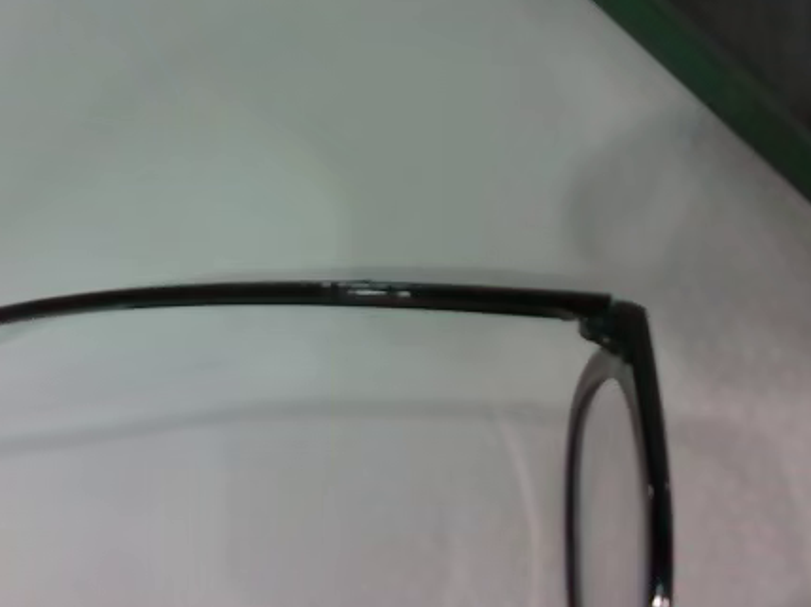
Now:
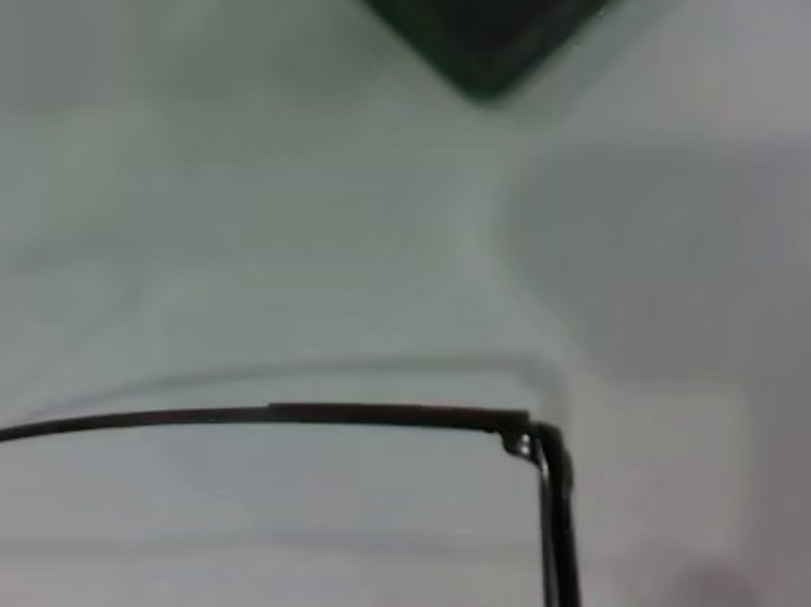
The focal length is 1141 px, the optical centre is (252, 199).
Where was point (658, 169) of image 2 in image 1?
out of view
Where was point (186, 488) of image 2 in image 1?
out of view
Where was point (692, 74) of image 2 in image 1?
out of view
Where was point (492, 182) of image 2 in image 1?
out of view
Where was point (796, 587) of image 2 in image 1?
out of view
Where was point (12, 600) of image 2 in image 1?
out of view
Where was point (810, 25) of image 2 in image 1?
out of view
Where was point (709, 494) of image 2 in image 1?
out of view
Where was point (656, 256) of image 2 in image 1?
out of view
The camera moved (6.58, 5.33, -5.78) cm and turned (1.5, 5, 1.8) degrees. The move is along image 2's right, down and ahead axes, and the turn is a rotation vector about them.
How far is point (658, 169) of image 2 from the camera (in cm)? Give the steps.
Same point in image 1: out of view, so can't triangulate
Depth ≈ 26.7 cm
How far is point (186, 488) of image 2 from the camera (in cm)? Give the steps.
Same point in image 1: out of view, so can't triangulate
Depth ≈ 25.2 cm
